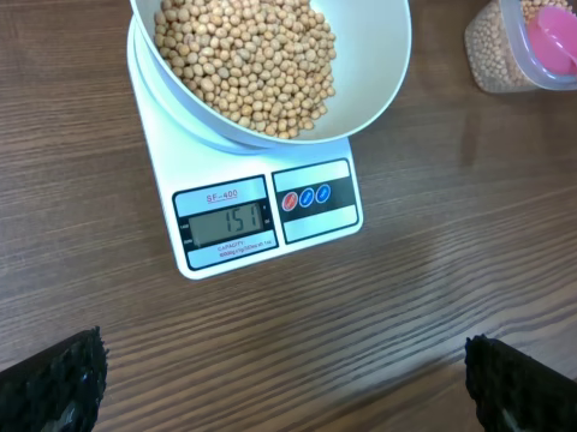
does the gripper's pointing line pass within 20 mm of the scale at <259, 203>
No
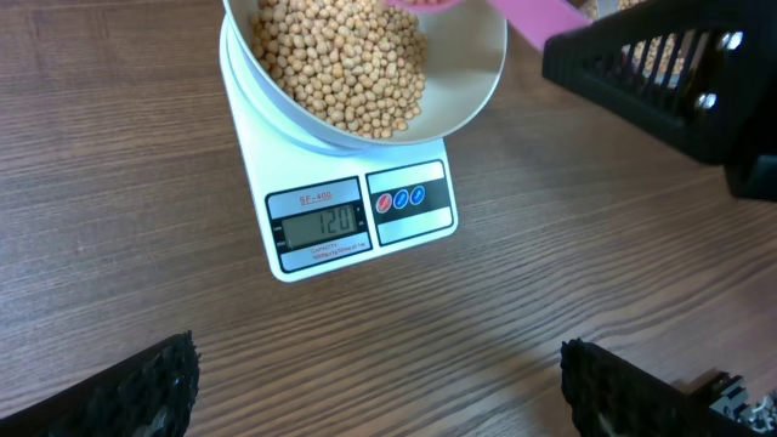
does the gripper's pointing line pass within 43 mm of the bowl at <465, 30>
No
